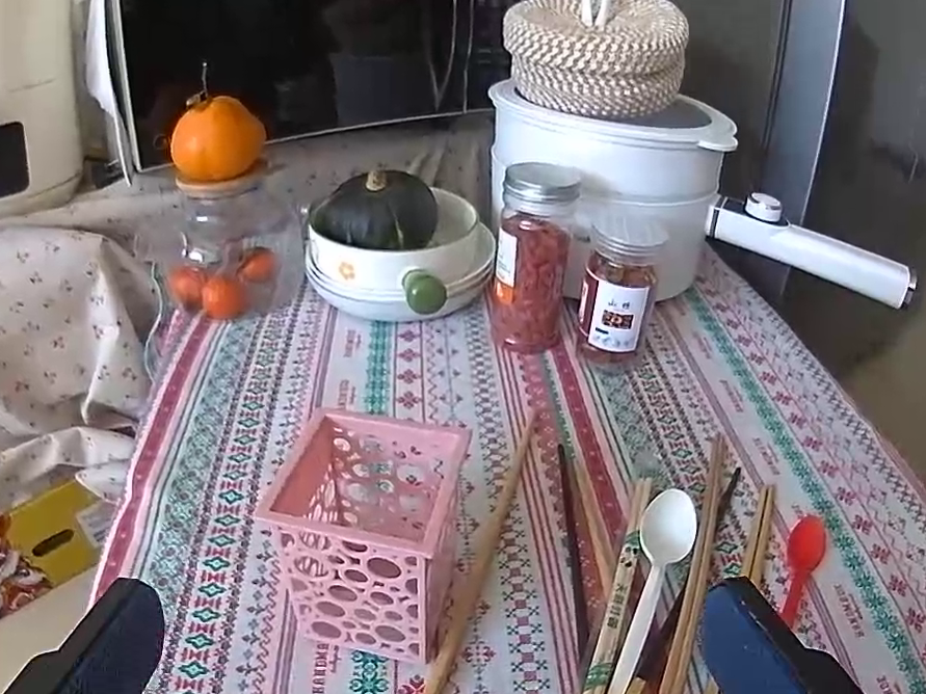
Suppose each object is pasted where the other one was. Is the white plastic spoon at (672, 522) now to the right or left of the green squash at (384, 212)?
Answer: left
Loading items starting from the right side of the image, is the green squash loaded after or before the red spoon at (805, 544)?
Answer: after
A helper must lay a rope straight from the camera to one object. Which requires the longest rope, the green squash or the red spoon at (805, 544)?
Answer: the green squash
A rope from the camera is just long enough to reach the green squash. Would it reach the red spoon at (805, 544) too?
Answer: yes
